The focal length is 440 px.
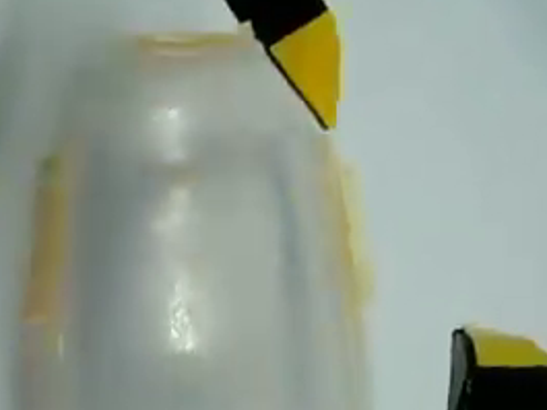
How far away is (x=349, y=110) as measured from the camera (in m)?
0.27

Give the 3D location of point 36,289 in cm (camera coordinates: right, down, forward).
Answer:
(-11.5, 4.6, 19.2)

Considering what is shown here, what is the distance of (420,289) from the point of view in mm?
233

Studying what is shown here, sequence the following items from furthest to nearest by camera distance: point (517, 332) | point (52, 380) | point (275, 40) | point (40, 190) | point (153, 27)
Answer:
point (153, 27) → point (517, 332) → point (40, 190) → point (52, 380) → point (275, 40)

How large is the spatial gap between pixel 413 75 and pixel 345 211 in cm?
12.4

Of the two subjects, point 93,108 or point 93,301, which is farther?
point 93,108

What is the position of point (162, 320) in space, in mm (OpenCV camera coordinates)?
(-51, 56, 200)

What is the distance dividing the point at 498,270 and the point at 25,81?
1.049ft

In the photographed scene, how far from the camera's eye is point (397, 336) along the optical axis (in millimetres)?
220

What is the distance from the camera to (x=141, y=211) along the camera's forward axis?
0.22 metres

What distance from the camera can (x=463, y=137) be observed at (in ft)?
0.92

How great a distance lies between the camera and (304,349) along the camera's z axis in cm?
20.9

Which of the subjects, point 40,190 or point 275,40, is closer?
point 275,40

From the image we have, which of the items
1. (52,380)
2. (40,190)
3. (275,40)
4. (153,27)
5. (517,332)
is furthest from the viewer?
(153,27)

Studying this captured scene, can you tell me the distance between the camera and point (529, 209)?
27.1 cm

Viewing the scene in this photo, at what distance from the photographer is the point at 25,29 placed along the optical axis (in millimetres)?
250

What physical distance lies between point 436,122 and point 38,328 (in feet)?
0.88

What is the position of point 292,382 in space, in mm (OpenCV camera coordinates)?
(12, 86, 201)

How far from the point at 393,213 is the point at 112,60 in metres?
0.20

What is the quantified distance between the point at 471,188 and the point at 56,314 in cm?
25.2

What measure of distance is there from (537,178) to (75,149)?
0.31m

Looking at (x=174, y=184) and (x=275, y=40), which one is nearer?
(x=275, y=40)

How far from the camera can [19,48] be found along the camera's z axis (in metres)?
0.24
